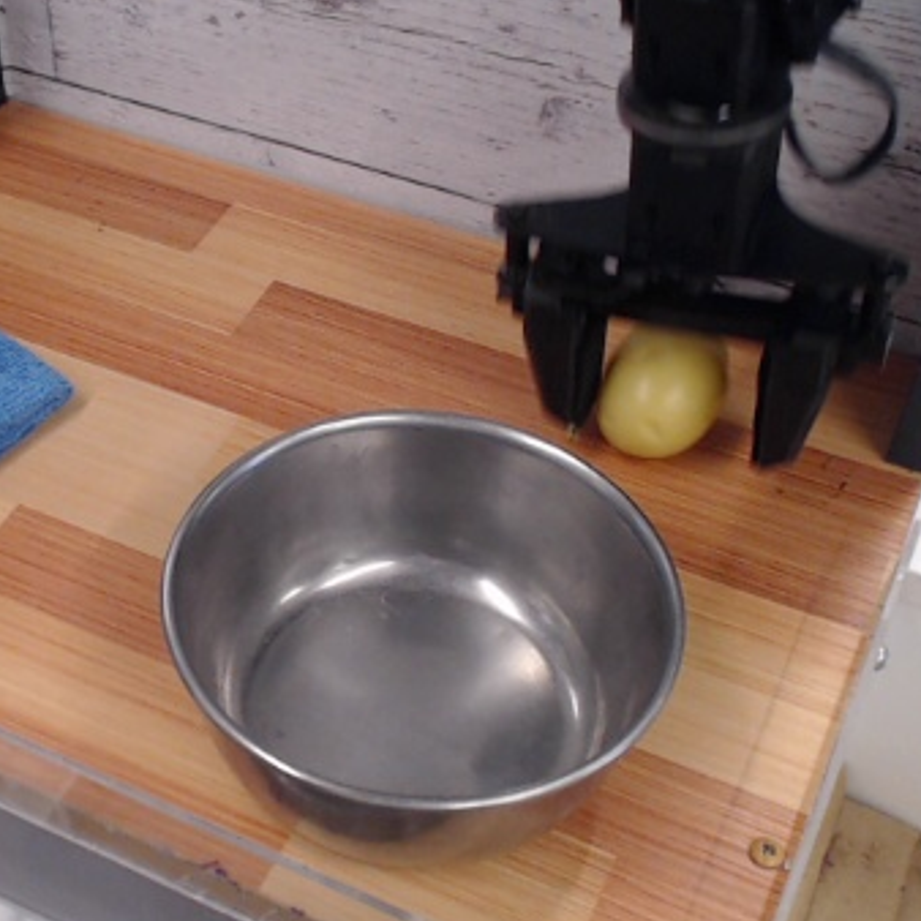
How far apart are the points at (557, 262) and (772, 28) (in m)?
0.090
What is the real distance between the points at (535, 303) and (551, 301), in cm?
0.5
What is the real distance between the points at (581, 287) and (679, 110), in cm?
6.9
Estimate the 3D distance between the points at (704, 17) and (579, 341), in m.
0.105
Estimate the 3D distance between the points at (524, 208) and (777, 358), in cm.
7.7
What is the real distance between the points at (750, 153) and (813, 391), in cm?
7.1
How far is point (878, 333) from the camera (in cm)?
41.9
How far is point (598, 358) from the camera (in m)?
0.478
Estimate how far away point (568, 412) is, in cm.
47.0
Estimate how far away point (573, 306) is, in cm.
44.1
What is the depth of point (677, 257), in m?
0.418
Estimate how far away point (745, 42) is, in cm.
36.7
